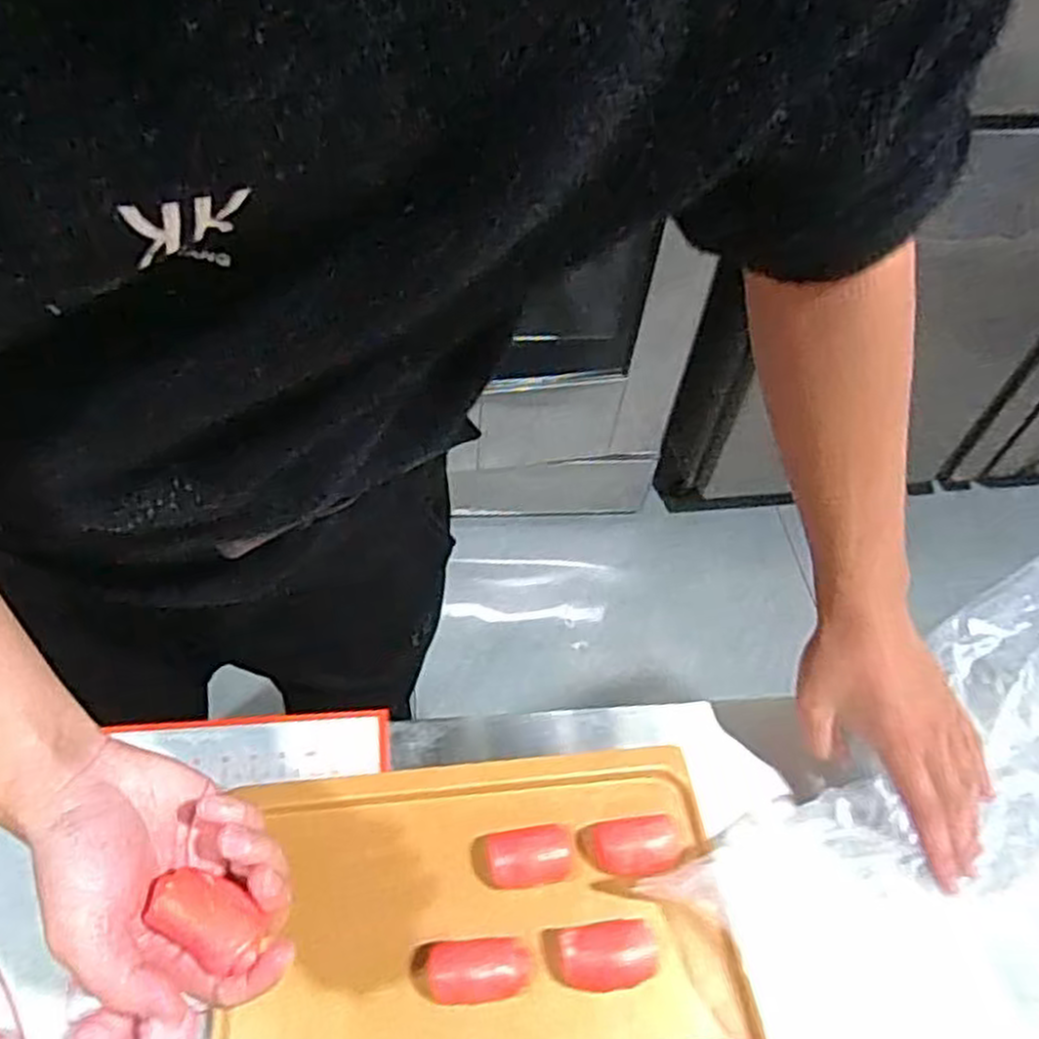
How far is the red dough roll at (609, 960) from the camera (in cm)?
46.6
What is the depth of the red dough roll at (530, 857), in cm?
50.1
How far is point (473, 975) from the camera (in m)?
0.451
